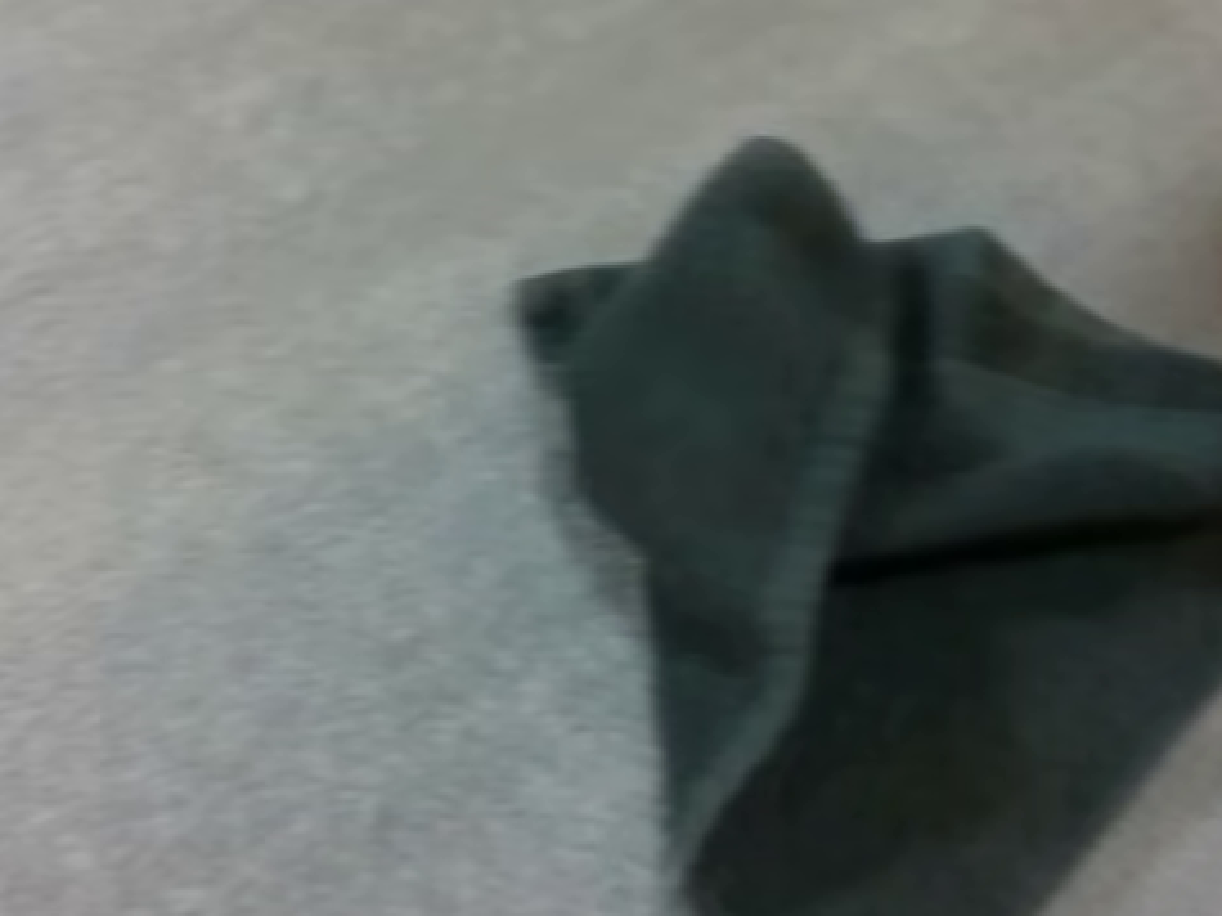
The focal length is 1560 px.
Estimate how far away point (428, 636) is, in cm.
41.1
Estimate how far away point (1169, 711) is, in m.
0.412
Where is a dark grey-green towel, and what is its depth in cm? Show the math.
Pixel: (960, 533)
Opposite edges: (521, 289), (1141, 778)
Apparent size = sqrt((1141 - 521)^2 + (778 - 289)^2) = 790 px
Actual size ≈ 22.8 cm
Distance from the camera = focal length * actual size / apparent size = 1560 * 22.8 / 790 = 45.0 cm
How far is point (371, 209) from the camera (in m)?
0.481
